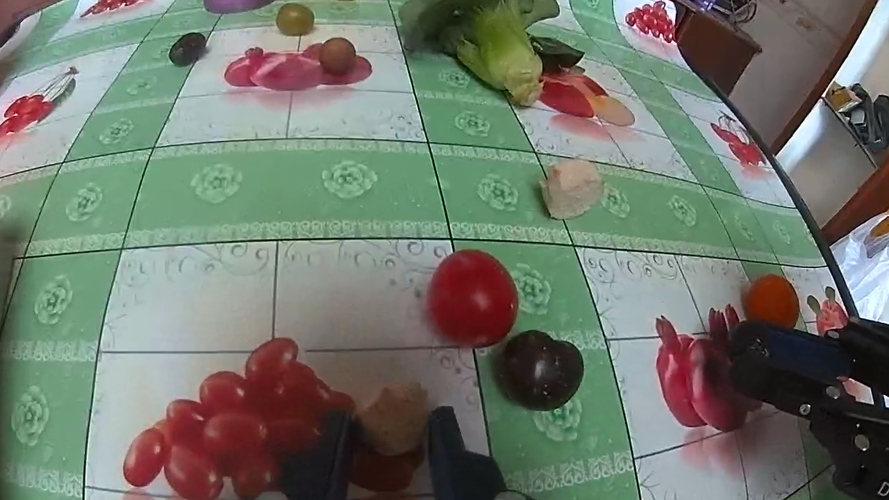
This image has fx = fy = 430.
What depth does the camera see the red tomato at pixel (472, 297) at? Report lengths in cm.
Approximately 12.9 cm.
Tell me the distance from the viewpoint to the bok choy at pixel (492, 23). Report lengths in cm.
The bok choy at pixel (492, 23) sits about 20.3 cm away.
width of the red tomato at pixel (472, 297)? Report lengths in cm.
Best guess: 3.0 cm.
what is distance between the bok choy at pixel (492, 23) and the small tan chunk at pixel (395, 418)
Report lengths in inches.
8.8 in
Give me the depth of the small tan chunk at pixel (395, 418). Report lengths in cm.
The camera is 11.7 cm from the small tan chunk at pixel (395, 418).
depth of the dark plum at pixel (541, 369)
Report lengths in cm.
Around 12.4 cm.
